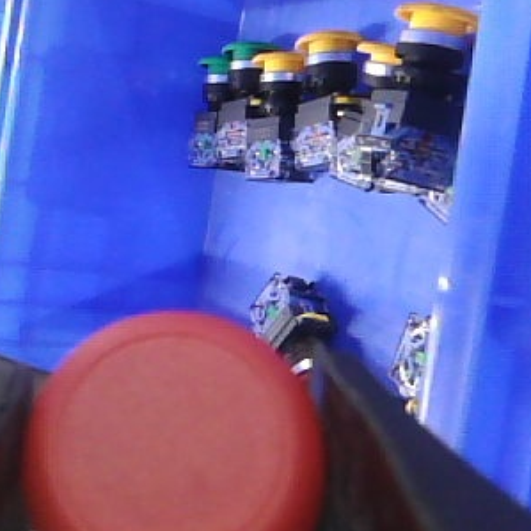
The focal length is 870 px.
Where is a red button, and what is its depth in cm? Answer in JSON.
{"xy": [178, 459], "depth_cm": 10.2}
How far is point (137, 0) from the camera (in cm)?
59.5
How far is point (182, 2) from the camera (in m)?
0.61
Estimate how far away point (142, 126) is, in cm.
60.7
